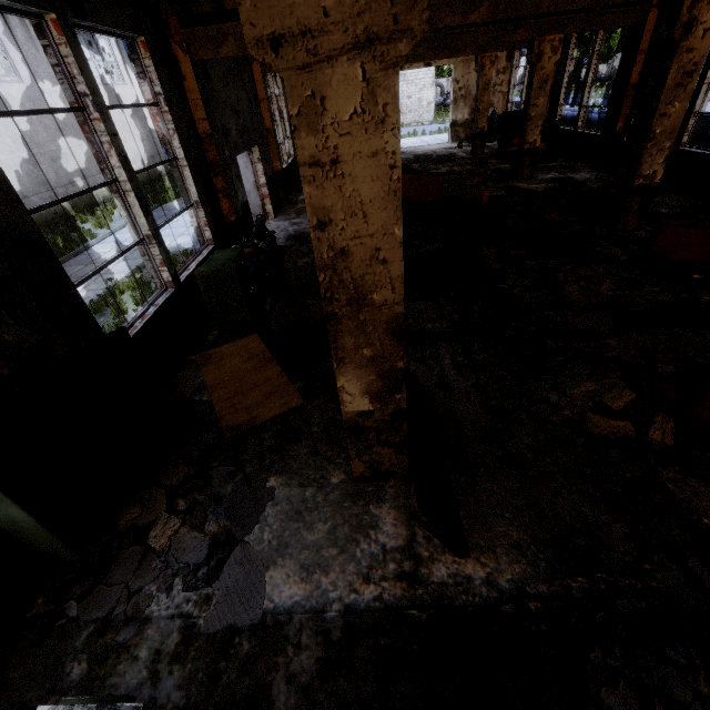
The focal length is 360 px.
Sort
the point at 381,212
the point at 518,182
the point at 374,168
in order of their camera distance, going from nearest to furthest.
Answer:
1. the point at 374,168
2. the point at 381,212
3. the point at 518,182

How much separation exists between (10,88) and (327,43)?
19.8 meters

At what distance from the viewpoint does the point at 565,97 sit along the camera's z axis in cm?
1549

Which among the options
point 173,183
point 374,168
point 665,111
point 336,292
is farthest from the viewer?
point 173,183

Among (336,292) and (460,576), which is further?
(460,576)

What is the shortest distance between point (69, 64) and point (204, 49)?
3153 millimetres

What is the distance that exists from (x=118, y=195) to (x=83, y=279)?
5.08 feet

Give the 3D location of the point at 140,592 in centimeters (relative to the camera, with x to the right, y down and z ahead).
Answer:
(-181, 201, 300)

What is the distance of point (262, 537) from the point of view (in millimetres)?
3281

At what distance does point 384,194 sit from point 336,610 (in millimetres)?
3001

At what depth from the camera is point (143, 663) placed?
261 cm

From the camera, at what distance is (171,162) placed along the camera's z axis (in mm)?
6305

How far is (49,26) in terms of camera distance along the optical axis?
3.79 m

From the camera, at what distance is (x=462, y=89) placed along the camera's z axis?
2070cm

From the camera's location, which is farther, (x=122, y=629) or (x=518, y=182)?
(x=518, y=182)

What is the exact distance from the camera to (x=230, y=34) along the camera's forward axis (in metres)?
6.09

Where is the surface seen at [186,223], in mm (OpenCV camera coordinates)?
(-6277, -4910, 13258)

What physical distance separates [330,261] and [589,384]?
3351 mm

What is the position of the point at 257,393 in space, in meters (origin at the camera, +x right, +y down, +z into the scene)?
(-1.01, 0.40, 3.69)

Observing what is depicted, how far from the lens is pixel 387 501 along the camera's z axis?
3438 mm

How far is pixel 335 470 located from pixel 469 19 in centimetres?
762

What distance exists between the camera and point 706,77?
9.04 meters

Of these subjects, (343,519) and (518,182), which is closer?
(343,519)
